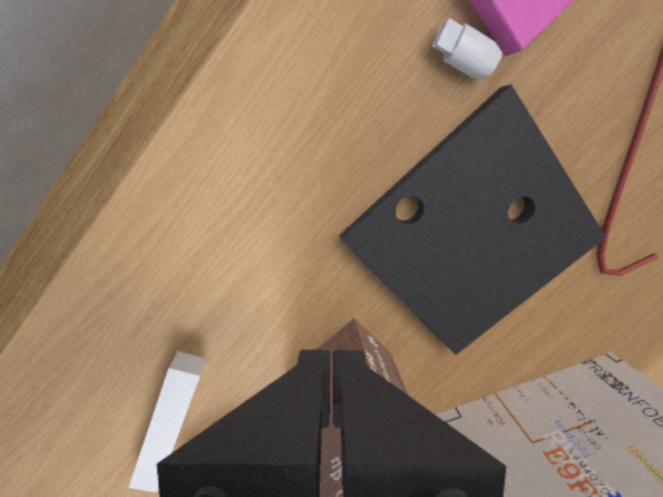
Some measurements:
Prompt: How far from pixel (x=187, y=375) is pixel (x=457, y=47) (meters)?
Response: 0.238

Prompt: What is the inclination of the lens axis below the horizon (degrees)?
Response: 70

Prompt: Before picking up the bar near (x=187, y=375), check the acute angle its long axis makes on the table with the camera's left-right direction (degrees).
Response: 67

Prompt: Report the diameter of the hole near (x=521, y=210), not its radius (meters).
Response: 0.017

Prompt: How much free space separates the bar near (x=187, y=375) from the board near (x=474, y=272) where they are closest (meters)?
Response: 0.123

